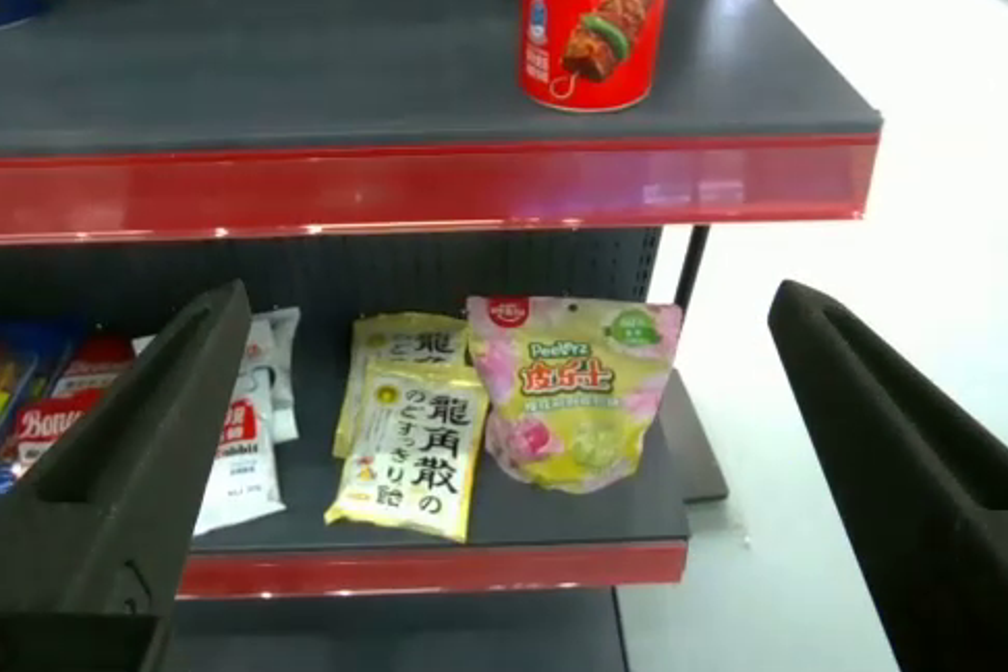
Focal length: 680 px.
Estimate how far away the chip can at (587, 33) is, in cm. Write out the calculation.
True size ~ 6.1 cm
Endpoints: (523, 33), (660, 33)
Size in the image = 660 - 523 = 137 px
Depth = focal length * true size / size in the image = 680 * 6.1 / 137 = 30.3 cm
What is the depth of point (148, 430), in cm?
9.0
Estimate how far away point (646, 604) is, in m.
1.11
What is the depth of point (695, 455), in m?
1.27
